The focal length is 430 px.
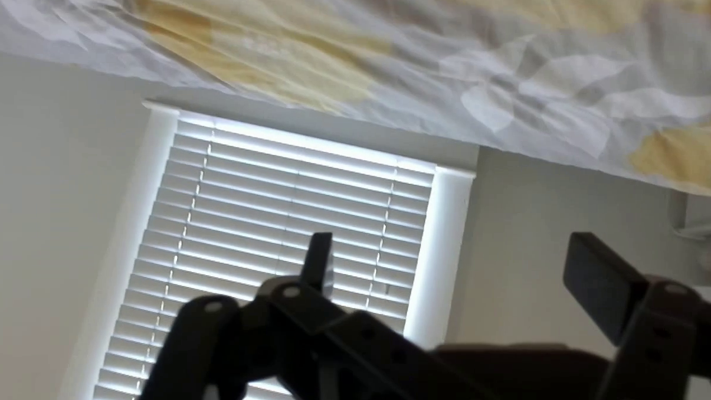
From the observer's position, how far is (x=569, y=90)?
619 mm

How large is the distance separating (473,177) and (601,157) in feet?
1.19

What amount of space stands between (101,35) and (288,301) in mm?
867

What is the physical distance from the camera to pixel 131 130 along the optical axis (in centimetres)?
115.3

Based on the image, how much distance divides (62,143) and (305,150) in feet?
2.10

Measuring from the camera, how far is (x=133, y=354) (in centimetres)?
105.5

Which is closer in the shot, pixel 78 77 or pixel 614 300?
pixel 614 300

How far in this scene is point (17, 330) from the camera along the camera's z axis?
1.09m

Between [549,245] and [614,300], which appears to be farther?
[549,245]

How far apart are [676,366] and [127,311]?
118.9 cm

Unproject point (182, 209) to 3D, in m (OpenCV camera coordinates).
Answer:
(-0.438, 0.025, 1.108)

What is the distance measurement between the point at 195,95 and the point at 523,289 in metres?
0.99

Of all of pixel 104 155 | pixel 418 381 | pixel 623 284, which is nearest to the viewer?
pixel 418 381

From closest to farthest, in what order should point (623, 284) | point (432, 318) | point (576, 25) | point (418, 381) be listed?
point (418, 381)
point (623, 284)
point (576, 25)
point (432, 318)

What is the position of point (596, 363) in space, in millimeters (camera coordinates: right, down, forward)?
(50, 34, 89)

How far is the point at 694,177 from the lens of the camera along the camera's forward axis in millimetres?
753

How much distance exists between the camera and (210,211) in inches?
43.66

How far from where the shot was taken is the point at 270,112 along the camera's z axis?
113.3 cm

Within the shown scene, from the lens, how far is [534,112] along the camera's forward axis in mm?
693

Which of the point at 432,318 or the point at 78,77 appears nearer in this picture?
the point at 432,318

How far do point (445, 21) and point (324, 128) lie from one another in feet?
1.99

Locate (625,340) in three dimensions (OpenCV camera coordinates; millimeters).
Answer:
(55, 29, 87)

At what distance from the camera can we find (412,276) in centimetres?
108.0
